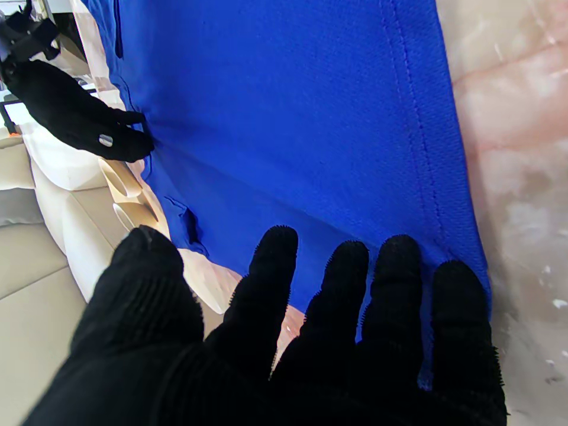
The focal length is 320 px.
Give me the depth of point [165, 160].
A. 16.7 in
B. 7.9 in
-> A
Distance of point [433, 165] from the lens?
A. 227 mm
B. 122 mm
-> B
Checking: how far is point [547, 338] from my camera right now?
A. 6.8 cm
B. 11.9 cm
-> B
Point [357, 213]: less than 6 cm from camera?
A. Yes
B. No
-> B
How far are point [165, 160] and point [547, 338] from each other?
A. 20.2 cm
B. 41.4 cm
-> B
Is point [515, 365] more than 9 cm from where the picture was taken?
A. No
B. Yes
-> B
